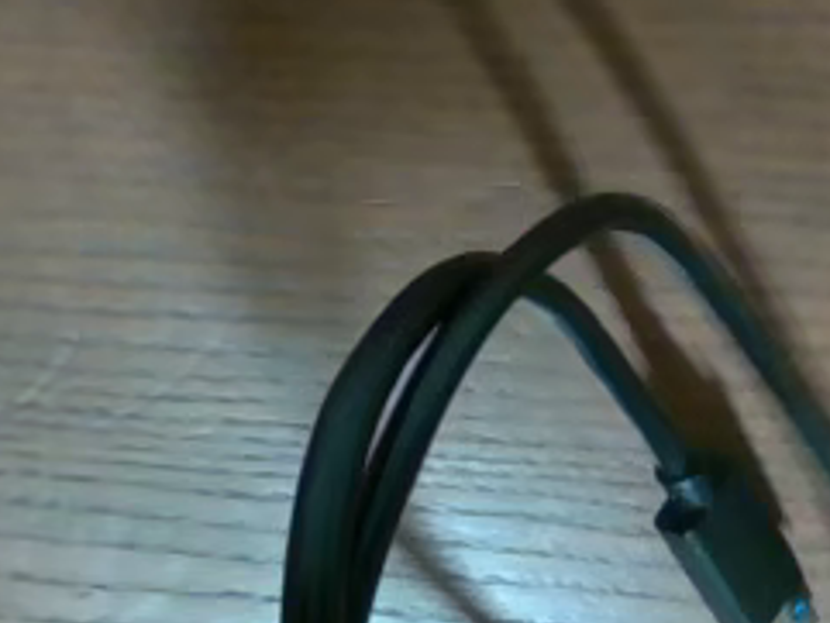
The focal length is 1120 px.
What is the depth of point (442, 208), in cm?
16.6
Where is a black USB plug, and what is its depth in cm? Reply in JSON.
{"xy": [718, 521], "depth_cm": 17.2}
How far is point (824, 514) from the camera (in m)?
0.18
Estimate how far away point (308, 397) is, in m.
0.17
